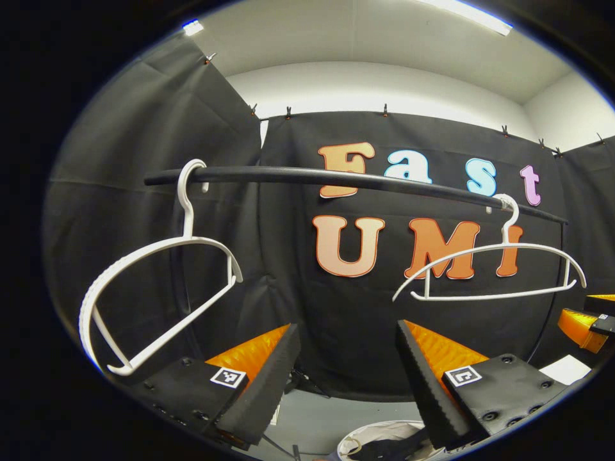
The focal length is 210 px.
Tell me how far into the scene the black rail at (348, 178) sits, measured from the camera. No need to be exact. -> 222 mm
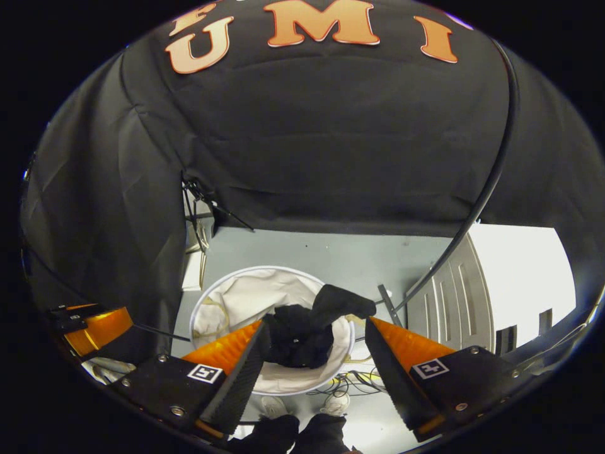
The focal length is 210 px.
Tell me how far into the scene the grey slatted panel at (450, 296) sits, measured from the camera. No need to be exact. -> 458 mm
